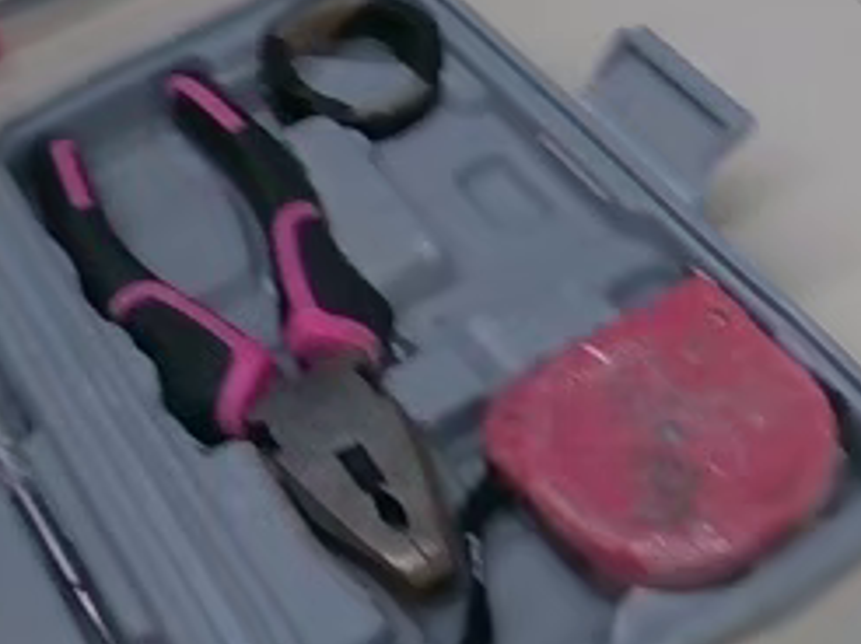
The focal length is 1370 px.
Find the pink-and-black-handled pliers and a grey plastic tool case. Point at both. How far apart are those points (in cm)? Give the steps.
Pink-and-black-handled pliers: at (337, 442), depth ≈ 25.7 cm
Grey plastic tool case: at (533, 211), depth ≈ 29.7 cm
Offset across the image ≈ 6.7 cm
Depth offset = 29.7 - 25.7 = 4.0 cm
Distance = sqrt(offset across the image^2 + depth offset^2) = sqrt(6.7^2 + 4.0^2) = 7.8 cm
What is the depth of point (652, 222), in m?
0.280
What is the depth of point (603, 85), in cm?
29.7
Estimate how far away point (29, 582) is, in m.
0.252
